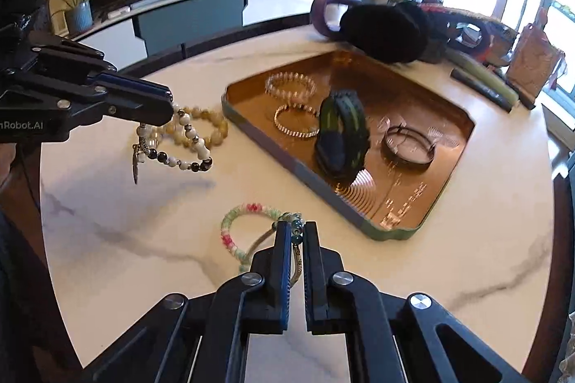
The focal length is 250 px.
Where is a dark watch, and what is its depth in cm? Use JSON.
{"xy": [351, 140], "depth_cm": 19.3}
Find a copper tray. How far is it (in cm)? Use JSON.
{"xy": [390, 200], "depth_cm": 21.0}
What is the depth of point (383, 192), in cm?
21.6
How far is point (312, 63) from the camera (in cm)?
36.4
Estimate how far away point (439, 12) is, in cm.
37.9
